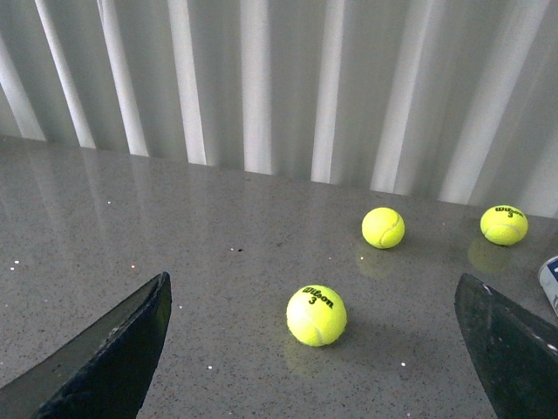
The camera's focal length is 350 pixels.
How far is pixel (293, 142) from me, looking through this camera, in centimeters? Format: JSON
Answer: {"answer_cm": 72.7}
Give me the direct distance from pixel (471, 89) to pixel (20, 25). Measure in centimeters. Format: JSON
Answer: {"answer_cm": 92.6}
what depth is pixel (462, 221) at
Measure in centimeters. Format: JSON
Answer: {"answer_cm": 65.8}
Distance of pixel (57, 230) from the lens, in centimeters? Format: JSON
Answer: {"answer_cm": 57.1}
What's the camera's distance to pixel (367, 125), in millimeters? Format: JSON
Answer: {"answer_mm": 672}
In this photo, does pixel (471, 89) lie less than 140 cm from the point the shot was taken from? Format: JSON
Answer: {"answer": true}
